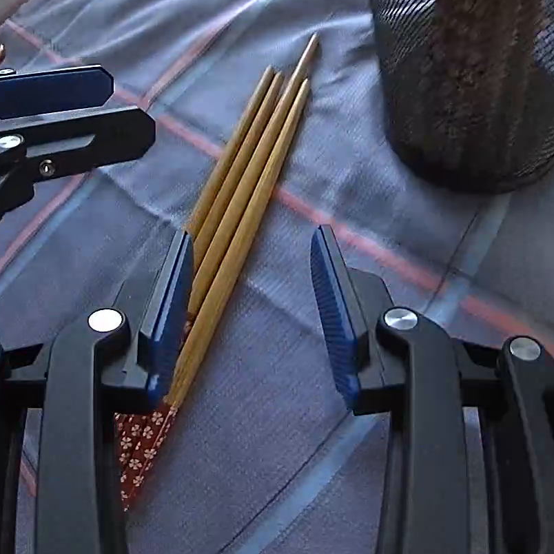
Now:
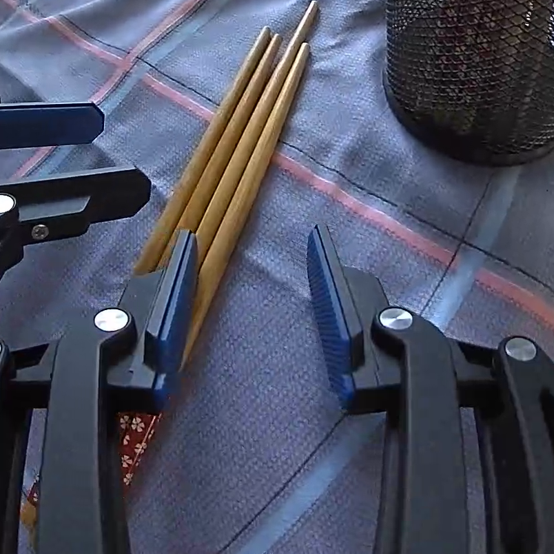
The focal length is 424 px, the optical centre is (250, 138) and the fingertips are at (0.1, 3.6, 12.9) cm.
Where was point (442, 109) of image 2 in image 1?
[432, 143]
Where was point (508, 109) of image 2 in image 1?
[494, 141]
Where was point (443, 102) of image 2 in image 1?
[432, 136]
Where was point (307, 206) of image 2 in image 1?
[306, 237]
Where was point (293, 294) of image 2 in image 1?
[291, 318]
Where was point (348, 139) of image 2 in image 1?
[344, 175]
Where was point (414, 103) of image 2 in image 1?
[406, 137]
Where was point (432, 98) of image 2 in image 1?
[422, 133]
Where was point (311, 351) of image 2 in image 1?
[305, 370]
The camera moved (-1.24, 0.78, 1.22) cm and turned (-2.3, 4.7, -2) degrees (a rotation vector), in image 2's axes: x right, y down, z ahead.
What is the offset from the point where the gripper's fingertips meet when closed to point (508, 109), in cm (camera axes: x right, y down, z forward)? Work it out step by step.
Match in image 1: (494, 141)
Lens distortion: too large to triangulate
Depth ~ 11.2 cm
Right of the camera ~ 7.9 cm
Down from the camera ~ -0.9 cm
From the fingertips = (right, down, depth) - fingertips = (7.9, -0.9, 11.2) - (0.1, 3.6, 12.9) = (7.8, -4.5, -1.7) cm
Between the fingers? no
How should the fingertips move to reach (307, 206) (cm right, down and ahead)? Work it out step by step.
Match in image 1: (306, 237)
Lens distortion: small
Without the rotation = (306, 237) rotated by (2.3, -4.7, 2) degrees = (267, 220)
Disparity in x = 267 - 307 = -40 px
Pixels from centre = 267 - 250 = 17 px
Depth = (focal length * move right - pixels from centre * move ahead) / disparity = (424 * (-1.24) - 17 * 1.22) / (-40) = (-525.76 - 20.74) / (-40) = -546.5 / (-40) = 13.7 cm
Right of the camera = (x - centre x) * depth / focal length = (307 - 250) * 13.7 / 424 = 1.8 cm
Down from the camera = (y - centre y) * depth / focal length = (206 - 138) * 13.7 / 424 = 2.2 cm
From the fingertips = (right, down, depth) - fingertips = (1.8, 2.2, 13.7) - (0.1, 3.6, 12.9) = (1.7, -1.4, 0.8) cm
Between the fingers? maybe
